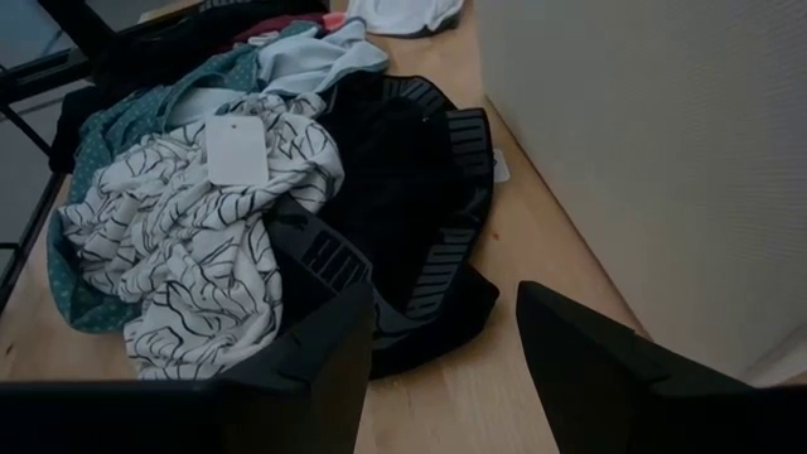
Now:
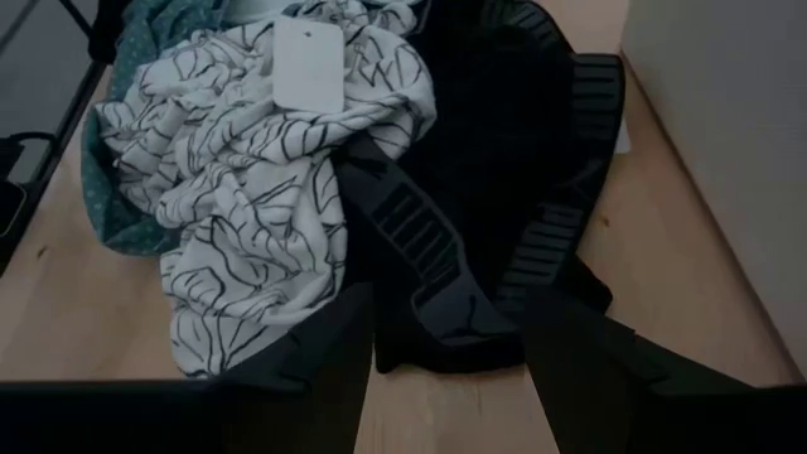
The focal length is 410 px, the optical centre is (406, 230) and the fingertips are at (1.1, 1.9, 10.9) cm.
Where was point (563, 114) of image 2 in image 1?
[445, 158]
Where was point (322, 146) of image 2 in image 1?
[252, 211]
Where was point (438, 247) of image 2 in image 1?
[357, 276]
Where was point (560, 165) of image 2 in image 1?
[451, 198]
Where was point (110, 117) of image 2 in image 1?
[72, 217]
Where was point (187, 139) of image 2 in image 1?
[141, 223]
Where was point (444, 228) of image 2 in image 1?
[360, 260]
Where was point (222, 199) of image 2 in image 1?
[174, 266]
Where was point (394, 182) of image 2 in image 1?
[315, 230]
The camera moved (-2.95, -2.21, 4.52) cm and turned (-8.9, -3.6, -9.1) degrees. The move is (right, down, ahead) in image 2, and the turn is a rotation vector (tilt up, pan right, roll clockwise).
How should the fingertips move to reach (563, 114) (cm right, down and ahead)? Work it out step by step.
Same point in image 1: (445, 158)
Lens distortion: small
With the camera's turn undone = (445, 158) rotated by (8.9, 3.6, 9.1) degrees = (490, 99)
Shift in x = 490 - 563 = -73 px
Pixels from centre = 490 - 406 = 84 px
Depth = (focal length × move right - pixels from centre × move ahead) / shift = (410 × (-2.95) - 84 × 4.52) / (-73) = (-1209.5 - 379.68) / (-73) = -1589.18 / (-73) = 21.8 cm
Right of the camera = (x - centre x) × depth / focal length = (563 - 406) × 21.8 / 410 = 8.3 cm
Down from the camera = (y - centre y) × depth / focal length = (114 - 230) × 21.8 / 410 = -6.2 cm
From the fingertips = (right, down, depth) - fingertips = (8.3, -6.2, 21.8) - (1.1, 1.9, 10.9) = (7.2, -8.1, 10.9) cm
Between the fingers? no
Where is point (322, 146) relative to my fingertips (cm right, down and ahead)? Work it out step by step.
Same point in image 1: (252, 211)
Lens distortion: small
With the camera's turn undone = (252, 211) rotated by (8.9, 3.6, 9.1) degrees = (287, 125)
Shift in x = 287 - 322 = -35 px
Pixels from centre = 287 - 406 = -119 px
Depth = (focal length × move right - pixels from centre × move ahead) / shift = (410 × (-2.95) - (-119) × 4.52) / (-35) = (-1209.5 - (-537.88)) / (-35) = -671.62 / (-35) = 19.2 cm
Right of the camera = (x - centre x) × depth / focal length = (322 - 406) × 19.2 / 410 = -3.9 cm
Down from the camera = (y - centre y) × depth / focal length = (146 - 230) × 19.2 / 410 = -3.9 cm
From the fingertips = (right, down, depth) - fingertips = (-3.9, -3.9, 19.2) - (1.1, 1.9, 10.9) = (-5.0, -5.8, 8.3) cm
Between the fingers? no
